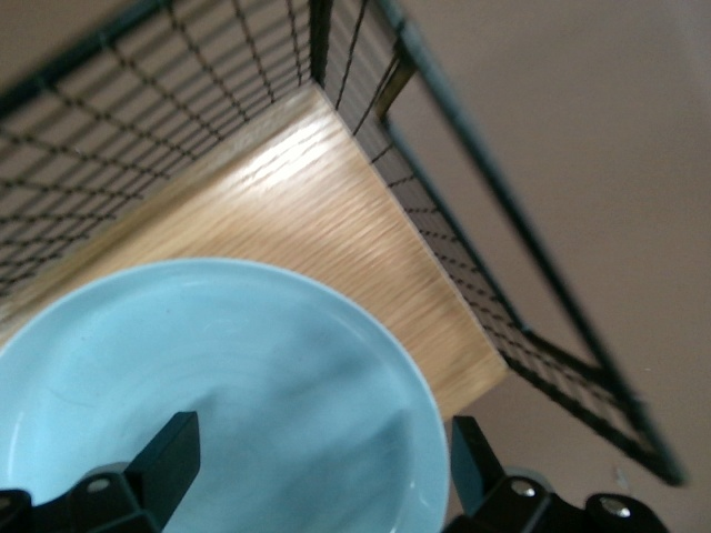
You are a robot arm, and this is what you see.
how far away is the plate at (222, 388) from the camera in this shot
17.1 cm
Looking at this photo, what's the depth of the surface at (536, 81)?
33.9 cm
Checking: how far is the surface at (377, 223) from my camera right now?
18.0 cm
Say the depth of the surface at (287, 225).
17.7 cm
